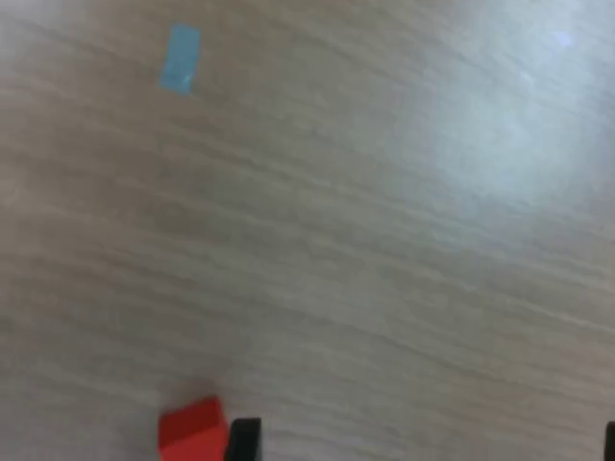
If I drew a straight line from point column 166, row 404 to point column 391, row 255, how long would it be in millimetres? ~112 millimeters.
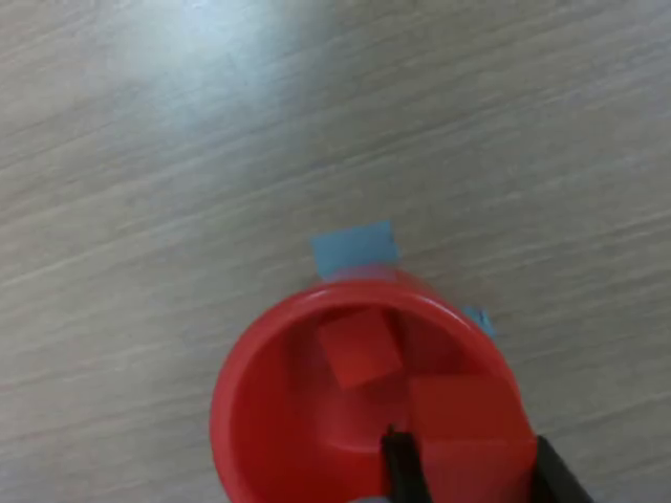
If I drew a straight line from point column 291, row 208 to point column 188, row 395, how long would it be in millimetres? ~94 millimeters.
